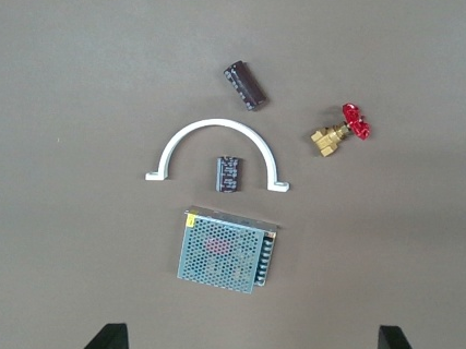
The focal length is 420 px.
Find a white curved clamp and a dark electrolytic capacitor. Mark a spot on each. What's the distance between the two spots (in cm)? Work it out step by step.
White curved clamp: at (156, 176), depth ≈ 58.6 cm
Dark electrolytic capacitor: at (238, 74), depth ≈ 55.2 cm
Gap across the image ≈ 17.6 cm
Depth gap = 58.6 − 55.2 = 3.4 cm
Straight-line distance = √(gap across the image² + depth gap²) = √(17.6² + 3.4²) = 17.9 cm
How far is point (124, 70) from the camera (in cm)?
58.0
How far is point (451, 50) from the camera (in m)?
0.554
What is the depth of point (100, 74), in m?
0.583
